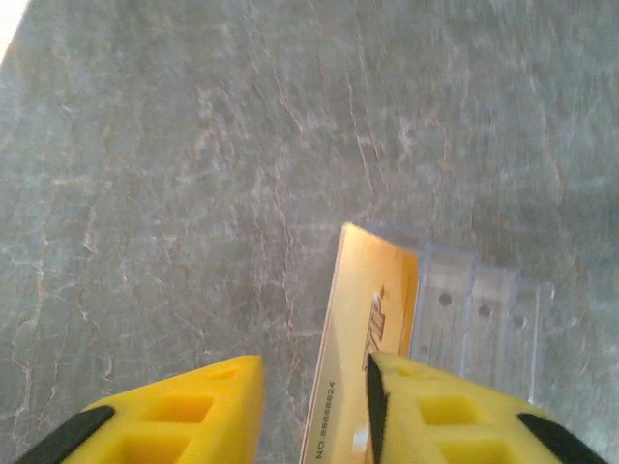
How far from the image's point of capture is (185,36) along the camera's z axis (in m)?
0.320

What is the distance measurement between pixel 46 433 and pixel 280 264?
193mm

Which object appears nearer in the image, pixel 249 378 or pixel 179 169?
pixel 249 378

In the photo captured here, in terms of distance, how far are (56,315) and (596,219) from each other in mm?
366

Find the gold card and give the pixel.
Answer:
(372, 319)

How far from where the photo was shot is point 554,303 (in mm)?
221

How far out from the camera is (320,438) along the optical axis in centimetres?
13.3

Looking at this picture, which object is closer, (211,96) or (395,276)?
(395,276)

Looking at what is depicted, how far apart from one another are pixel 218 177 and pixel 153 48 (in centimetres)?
14.0

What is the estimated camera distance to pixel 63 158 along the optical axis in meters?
0.308

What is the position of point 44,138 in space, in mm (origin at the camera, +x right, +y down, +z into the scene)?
(-219, -79, 317)

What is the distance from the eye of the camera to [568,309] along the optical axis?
0.219 meters

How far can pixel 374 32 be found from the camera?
11.38 inches

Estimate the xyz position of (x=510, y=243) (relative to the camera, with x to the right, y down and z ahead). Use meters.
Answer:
(0.127, 0.006, 0.234)

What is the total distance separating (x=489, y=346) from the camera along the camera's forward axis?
220 mm

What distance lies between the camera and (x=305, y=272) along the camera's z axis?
9.86 inches

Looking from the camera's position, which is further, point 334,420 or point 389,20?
point 389,20

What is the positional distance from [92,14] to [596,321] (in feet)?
1.502
